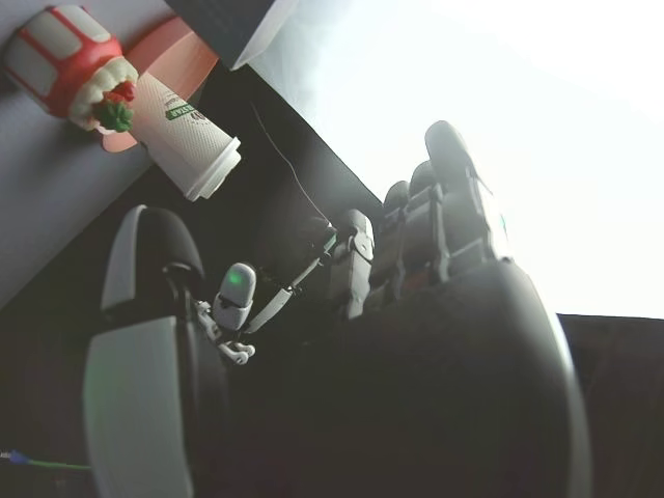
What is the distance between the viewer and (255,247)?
876 mm

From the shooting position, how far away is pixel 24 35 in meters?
0.176

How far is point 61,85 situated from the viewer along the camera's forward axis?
19.1 cm

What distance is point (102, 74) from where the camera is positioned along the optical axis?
0.655 ft

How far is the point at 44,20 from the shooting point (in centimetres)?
17.9

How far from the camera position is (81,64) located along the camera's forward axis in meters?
0.191

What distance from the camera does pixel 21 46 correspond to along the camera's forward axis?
0.178 meters
